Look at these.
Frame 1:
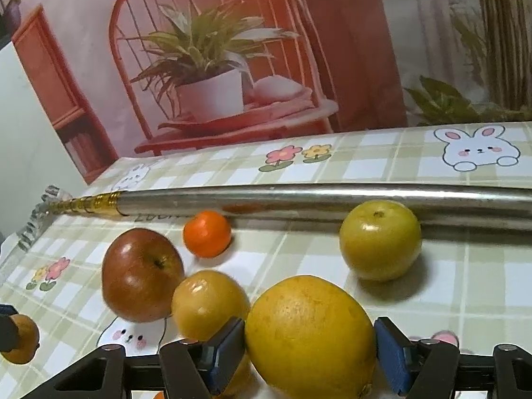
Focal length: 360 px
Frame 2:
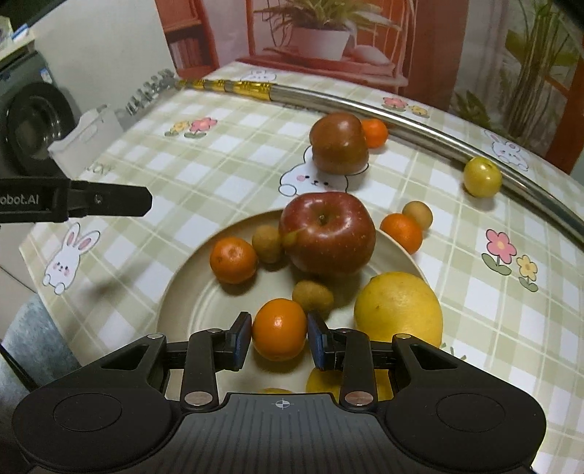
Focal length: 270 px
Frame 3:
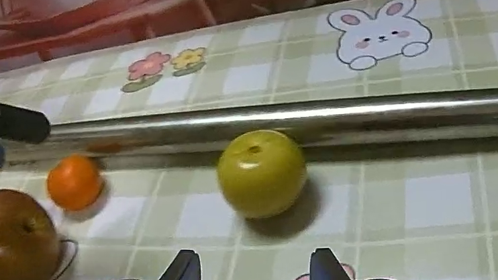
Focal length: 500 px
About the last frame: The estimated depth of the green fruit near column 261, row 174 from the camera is 25.3 cm.
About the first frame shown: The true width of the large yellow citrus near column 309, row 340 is 5.5 cm.
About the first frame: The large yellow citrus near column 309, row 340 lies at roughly 12.0 cm from the camera.
